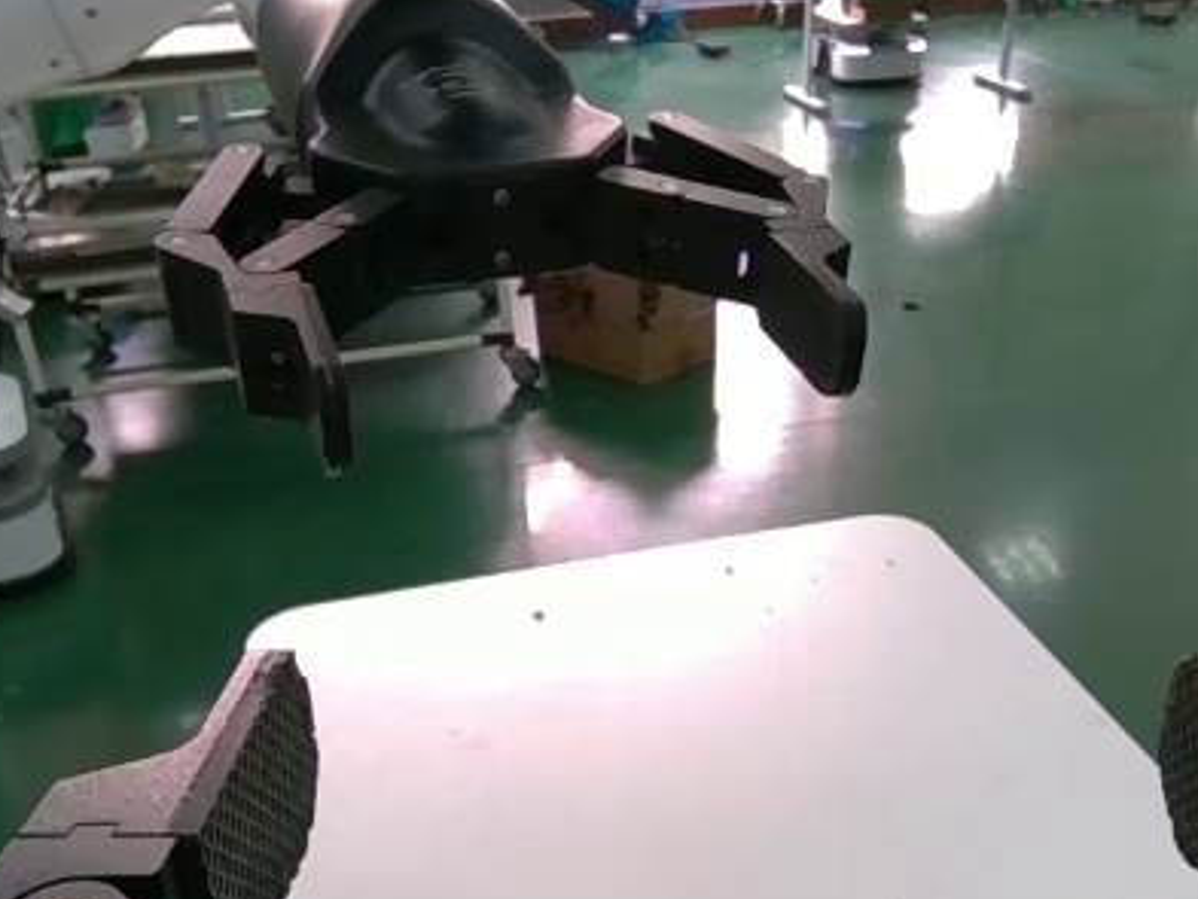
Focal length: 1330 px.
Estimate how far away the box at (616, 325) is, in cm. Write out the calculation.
Physical size ≈ 41.8 cm
Endpoints: (538, 307), (716, 350)
Apparent size = √((716 − 538)² + (350 − 307)²) = 183 px
Distance from the camera = focal length × physical size / apparent size = 1330 × 41.8 / 183 = 303.8 cm
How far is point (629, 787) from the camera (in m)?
0.81
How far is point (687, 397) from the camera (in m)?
2.79
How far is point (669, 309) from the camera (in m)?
2.89
